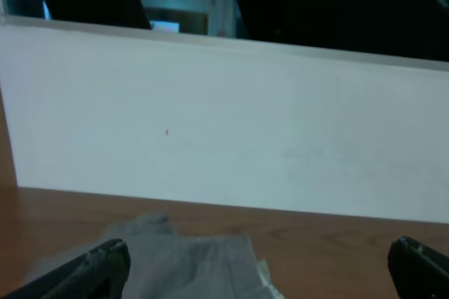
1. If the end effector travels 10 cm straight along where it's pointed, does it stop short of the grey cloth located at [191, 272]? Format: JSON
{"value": true}
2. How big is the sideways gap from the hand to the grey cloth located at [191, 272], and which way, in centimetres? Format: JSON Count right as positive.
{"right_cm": -8.9}
